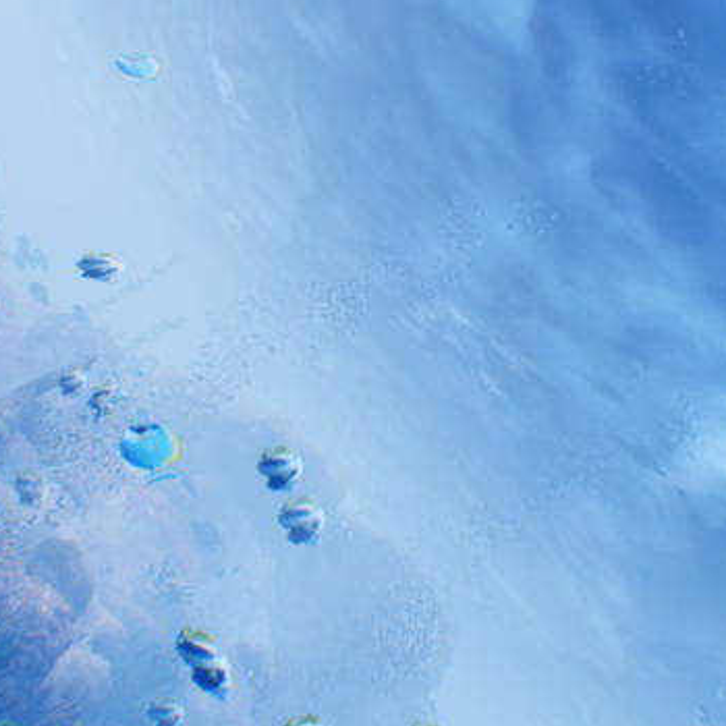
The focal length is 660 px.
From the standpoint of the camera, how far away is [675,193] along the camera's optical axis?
428 inches

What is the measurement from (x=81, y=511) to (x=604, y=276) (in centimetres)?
1603

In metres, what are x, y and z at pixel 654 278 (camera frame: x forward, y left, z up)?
(12.49, -5.64, 1.67)

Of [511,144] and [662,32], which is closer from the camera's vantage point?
[662,32]

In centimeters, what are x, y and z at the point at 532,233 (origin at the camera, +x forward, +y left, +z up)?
(1481, -389, 302)

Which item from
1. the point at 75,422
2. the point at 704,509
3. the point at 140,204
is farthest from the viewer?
the point at 140,204

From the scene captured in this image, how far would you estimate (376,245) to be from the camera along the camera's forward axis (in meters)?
22.3

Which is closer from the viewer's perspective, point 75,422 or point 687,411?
point 687,411

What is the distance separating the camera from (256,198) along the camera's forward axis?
30.5 metres

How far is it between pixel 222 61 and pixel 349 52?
31.8 ft

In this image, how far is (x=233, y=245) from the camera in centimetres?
3942

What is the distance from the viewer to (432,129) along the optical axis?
15.6 meters

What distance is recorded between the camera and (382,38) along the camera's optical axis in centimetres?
1512

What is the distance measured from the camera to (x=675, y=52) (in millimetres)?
9308

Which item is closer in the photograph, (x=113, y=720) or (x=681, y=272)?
(x=681, y=272)

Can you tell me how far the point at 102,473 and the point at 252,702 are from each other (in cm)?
819

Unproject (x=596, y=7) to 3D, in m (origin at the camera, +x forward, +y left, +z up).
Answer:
(9.92, -3.76, 5.74)

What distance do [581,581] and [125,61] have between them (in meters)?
22.5

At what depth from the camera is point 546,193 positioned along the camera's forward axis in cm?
1360

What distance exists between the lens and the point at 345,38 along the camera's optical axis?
54.0 feet

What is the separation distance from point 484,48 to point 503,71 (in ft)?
2.01

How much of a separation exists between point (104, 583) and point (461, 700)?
52.9 metres

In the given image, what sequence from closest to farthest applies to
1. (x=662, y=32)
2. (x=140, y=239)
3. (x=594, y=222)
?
(x=662, y=32)
(x=594, y=222)
(x=140, y=239)
